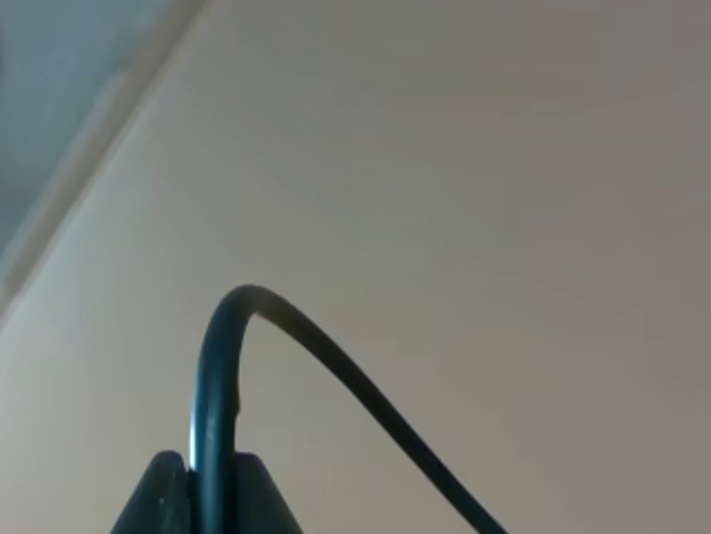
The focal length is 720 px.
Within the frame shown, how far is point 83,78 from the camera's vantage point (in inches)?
92.58

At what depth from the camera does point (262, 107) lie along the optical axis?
57.8 cm

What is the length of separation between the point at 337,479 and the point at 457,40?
1.338 feet

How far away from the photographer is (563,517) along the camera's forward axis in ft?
2.105

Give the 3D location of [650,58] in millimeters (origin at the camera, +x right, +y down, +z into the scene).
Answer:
(185, -134, 495)

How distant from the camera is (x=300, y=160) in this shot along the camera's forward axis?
586 millimetres

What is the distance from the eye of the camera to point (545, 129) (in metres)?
0.528

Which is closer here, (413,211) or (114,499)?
(413,211)

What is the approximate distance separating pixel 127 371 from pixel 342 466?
0.765 feet

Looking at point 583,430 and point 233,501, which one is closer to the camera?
point 233,501

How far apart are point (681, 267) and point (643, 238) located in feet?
0.101

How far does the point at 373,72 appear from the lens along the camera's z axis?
54.5 centimetres

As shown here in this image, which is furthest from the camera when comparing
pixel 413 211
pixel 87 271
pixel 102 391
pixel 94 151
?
pixel 102 391

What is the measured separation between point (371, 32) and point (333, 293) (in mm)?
216

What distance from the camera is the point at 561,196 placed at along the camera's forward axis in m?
0.543

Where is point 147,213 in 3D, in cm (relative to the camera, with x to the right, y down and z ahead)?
(-19.2, -4.9, 64.4)

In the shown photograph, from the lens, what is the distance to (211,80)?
0.582 meters
